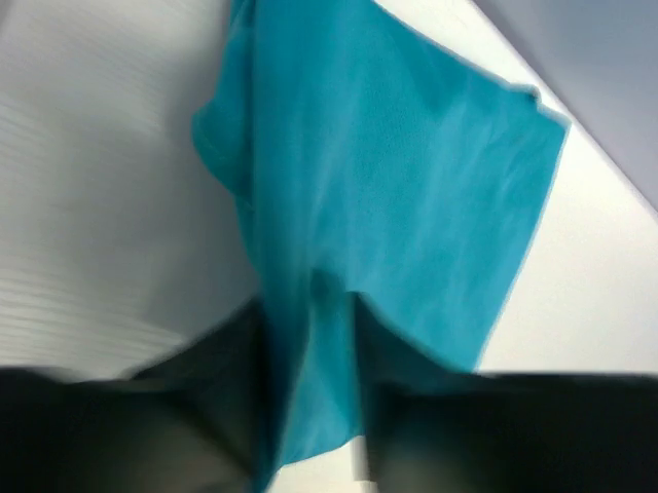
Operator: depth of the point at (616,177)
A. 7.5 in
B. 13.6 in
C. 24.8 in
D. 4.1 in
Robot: B
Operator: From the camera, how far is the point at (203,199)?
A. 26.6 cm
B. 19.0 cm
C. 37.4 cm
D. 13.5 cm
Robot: B
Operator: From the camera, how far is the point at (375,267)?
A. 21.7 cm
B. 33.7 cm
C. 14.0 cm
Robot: A
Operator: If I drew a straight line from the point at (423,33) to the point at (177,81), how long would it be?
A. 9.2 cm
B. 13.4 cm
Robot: B
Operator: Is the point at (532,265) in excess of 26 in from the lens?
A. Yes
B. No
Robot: B
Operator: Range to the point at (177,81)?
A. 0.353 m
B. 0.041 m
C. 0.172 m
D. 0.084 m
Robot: C
